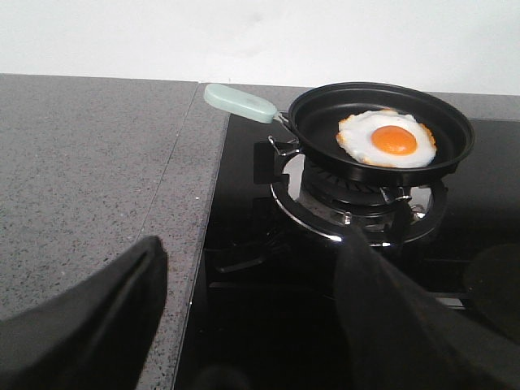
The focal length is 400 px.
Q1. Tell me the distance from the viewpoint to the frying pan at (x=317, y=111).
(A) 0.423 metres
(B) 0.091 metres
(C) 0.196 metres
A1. A

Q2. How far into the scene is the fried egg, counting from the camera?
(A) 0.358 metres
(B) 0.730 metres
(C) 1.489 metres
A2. A

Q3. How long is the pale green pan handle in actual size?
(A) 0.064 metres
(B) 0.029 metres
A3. A

